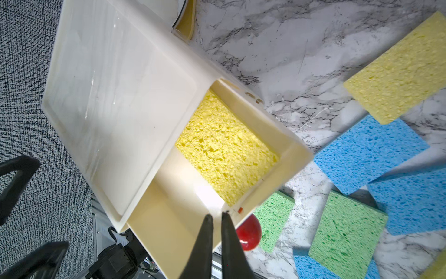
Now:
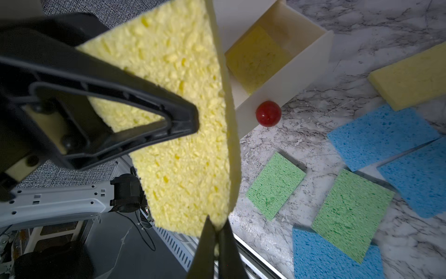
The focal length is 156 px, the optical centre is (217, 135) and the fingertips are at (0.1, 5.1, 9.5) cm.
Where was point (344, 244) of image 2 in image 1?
[342, 271]
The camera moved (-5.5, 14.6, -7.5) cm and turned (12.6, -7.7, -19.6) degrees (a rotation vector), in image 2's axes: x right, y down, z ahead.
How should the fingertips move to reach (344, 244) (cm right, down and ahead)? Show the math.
In image 1: (342, 271)
Lens distortion: small
With the camera's turn undone = (342, 271) rotated by (-12.6, 7.7, 19.6) degrees = (343, 437)
Shift in y = 437 - 244 = 193 px
Pixels from centre = 437 - 135 = 302 px
Depth = (focal length × move down - pixels from centre × move ahead) / shift = (156 × 14.6 - 302 × (-7.5)) / 193 = (2277.6 - (-2265)) / 193 = 4542.6 / 193 = 23.5 cm
Right of the camera ≈ 19.2 cm
Down from the camera ≈ 15.4 cm
Offset = (right, down, depth) - fingertips = (19.2, 15.4, 23.5) - (0.1, 5.1, 9.5) = (19.1, 10.3, 14.0) cm
Between the fingers? no
